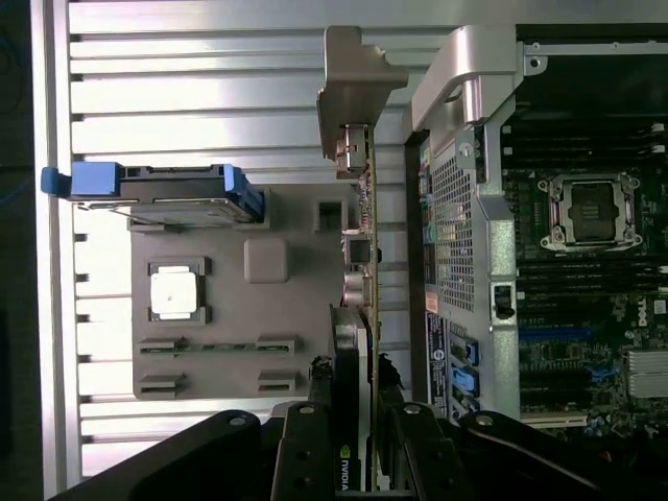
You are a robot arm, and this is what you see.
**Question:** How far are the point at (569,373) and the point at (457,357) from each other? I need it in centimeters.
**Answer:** ~12.5 centimetres

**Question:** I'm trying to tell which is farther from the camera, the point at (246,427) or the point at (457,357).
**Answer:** the point at (457,357)

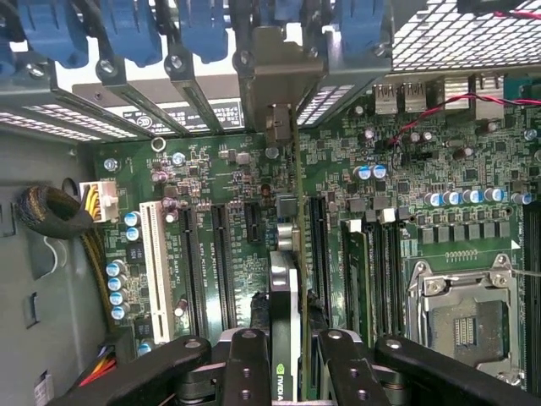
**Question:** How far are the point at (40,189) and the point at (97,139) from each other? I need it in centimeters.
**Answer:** ~4.8 centimetres

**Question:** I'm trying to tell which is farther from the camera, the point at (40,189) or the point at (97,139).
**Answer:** the point at (97,139)

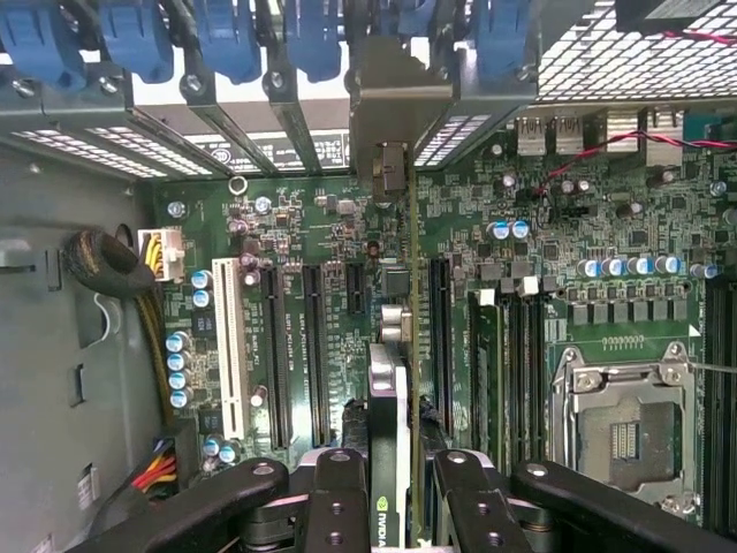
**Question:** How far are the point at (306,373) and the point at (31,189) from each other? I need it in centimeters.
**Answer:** ~13.6 centimetres

